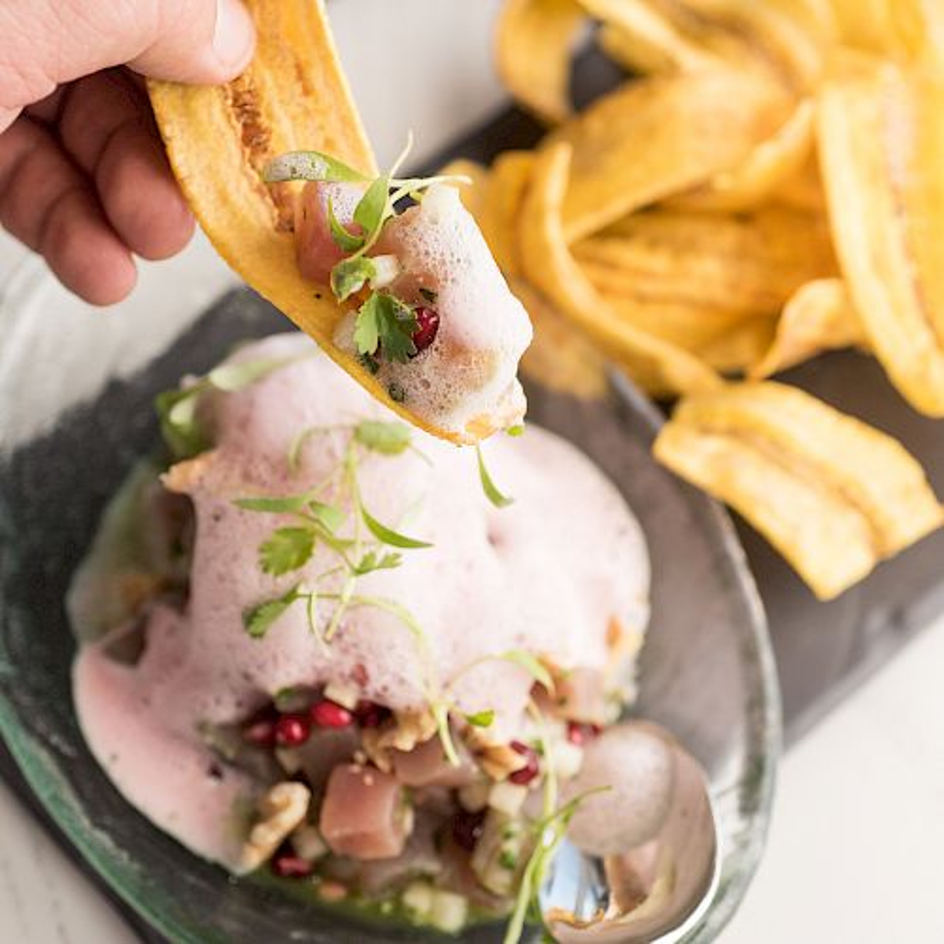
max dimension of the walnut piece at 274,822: 1.9 cm
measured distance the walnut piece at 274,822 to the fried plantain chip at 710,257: 16.6 cm
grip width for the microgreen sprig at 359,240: 2.5 cm
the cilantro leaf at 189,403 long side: 2.9 cm
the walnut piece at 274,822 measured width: 0.8 cm
